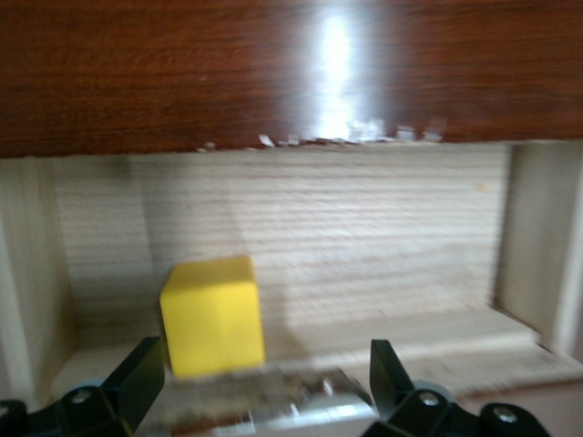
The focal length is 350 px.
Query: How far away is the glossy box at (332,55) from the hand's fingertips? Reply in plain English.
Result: About 0.129 meters from the glossy box at (332,55).
